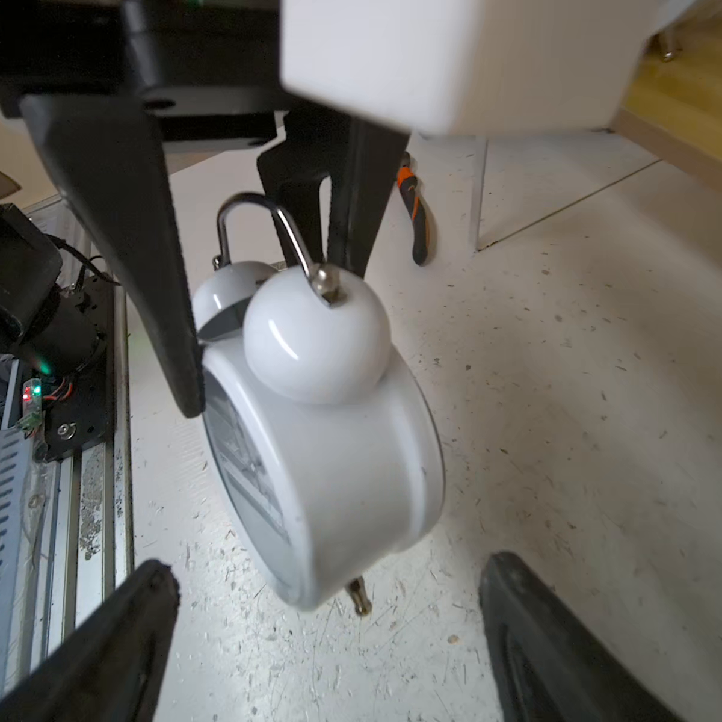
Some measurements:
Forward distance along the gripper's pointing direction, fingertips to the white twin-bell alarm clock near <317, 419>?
I'd say 0.018 meters.
